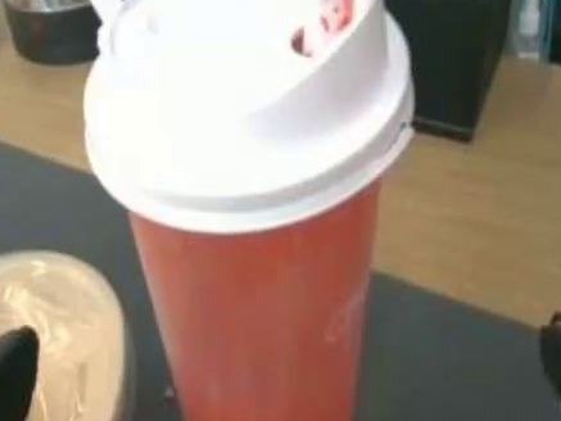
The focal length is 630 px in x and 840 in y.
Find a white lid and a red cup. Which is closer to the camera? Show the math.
White lid: at (221, 130), depth ≈ 14.6 cm
Red cup: at (259, 309), depth ≈ 17.0 cm
Compare the depths: 14.6 < 17.0
Answer: white lid
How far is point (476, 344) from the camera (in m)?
0.35
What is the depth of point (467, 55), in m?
0.43
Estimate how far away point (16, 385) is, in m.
0.11
